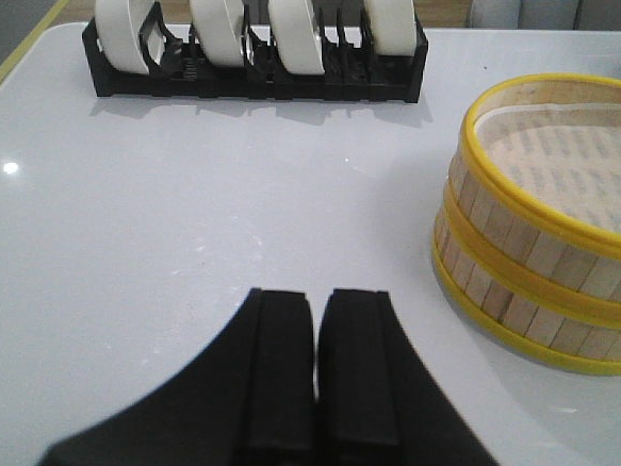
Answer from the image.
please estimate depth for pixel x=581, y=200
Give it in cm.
38.9 centimeters
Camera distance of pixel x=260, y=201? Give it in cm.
51.8 centimeters
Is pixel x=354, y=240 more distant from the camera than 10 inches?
yes
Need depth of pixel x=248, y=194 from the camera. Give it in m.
0.526 meters
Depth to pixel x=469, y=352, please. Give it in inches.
15.8 inches
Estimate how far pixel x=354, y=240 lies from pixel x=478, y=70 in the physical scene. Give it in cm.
40.4 centimeters
